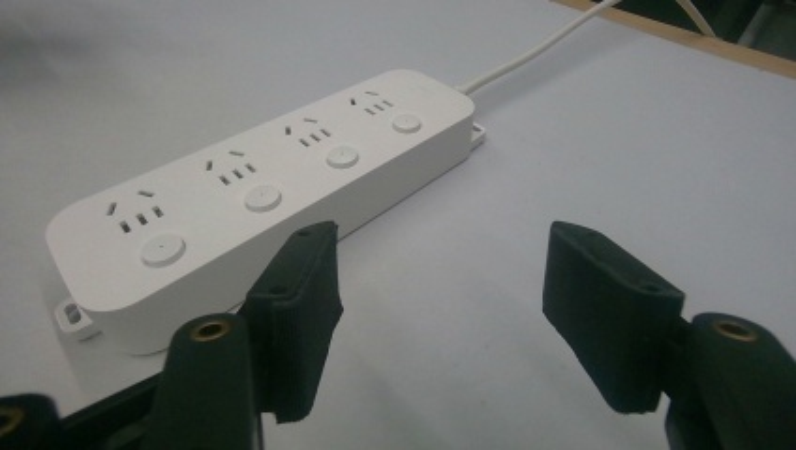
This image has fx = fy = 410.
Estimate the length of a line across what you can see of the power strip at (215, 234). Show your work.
Physical size ≈ 19.6 cm
Opposite edges: (72, 295), (475, 126)
Apparent size = sqrt((475 - 72)^2 + (295 - 126)^2) = 437 px
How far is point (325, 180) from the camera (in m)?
0.18
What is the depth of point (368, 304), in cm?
17.4
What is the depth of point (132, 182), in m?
0.18
